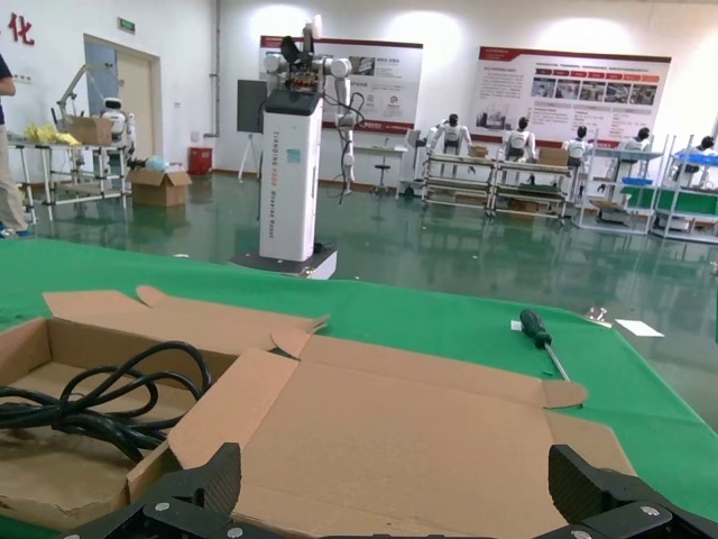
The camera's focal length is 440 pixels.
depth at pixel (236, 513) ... 26.1 cm.
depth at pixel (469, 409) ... 38.1 cm.
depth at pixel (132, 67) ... 582.7 cm.
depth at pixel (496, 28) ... 614.4 cm.
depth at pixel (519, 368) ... 56.6 cm.
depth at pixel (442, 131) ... 628.0 cm.
